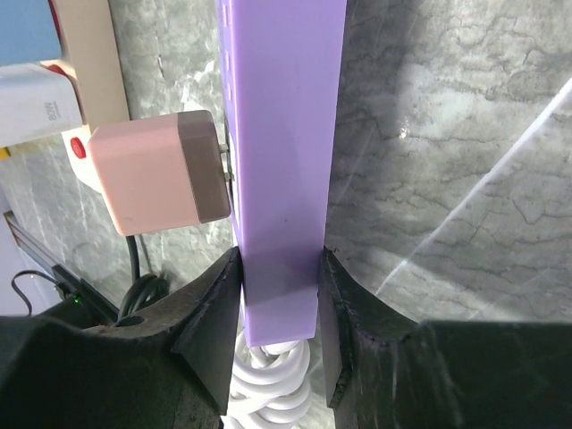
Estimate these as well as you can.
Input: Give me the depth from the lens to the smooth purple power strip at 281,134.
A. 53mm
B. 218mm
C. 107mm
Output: C
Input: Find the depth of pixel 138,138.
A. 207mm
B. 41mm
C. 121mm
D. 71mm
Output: C
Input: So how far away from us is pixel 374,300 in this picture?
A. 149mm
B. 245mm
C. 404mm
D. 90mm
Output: D
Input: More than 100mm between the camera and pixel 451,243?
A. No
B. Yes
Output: B
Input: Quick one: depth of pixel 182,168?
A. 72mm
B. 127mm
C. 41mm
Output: B
